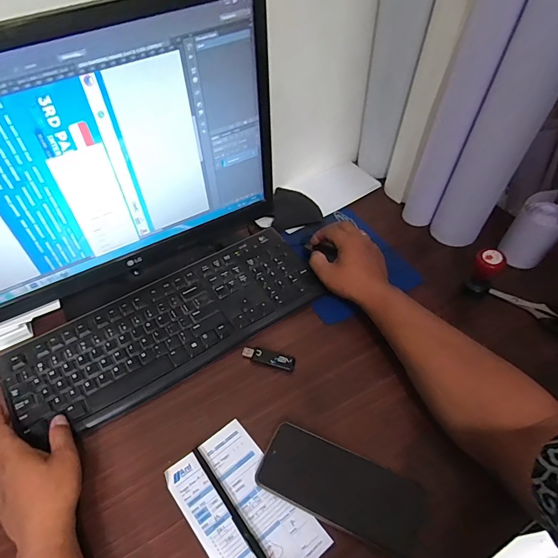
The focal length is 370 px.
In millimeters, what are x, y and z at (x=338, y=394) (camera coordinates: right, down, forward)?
(71, 146, 460)

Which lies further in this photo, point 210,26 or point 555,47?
point 555,47

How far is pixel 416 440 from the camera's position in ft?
1.384

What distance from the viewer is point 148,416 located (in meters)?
0.432

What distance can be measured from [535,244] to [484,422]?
319 millimetres

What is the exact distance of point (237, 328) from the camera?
50.3cm

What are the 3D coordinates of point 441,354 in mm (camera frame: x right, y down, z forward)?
(179, 87, 428)

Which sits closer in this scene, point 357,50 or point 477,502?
point 477,502

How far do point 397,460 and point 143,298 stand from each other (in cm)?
38.4

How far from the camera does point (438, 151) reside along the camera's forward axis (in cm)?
60.7

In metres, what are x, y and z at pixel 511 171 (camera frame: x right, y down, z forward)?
(0.307, -0.138, 0.551)

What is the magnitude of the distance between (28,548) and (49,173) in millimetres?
360

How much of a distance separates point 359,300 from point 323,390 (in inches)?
5.04

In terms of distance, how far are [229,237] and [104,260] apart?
0.756ft

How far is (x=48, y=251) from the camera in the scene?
42.0cm

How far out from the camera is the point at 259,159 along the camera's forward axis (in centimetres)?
51.6

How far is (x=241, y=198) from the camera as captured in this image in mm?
538

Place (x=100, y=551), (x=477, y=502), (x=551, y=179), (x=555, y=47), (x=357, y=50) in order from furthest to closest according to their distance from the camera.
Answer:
1. (x=551, y=179)
2. (x=357, y=50)
3. (x=555, y=47)
4. (x=477, y=502)
5. (x=100, y=551)

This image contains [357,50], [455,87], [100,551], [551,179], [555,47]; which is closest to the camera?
[100,551]

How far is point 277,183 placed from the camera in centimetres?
73.1

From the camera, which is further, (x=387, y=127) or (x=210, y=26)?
(x=387, y=127)

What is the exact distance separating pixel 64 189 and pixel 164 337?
0.211 m

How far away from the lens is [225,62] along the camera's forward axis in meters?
0.422
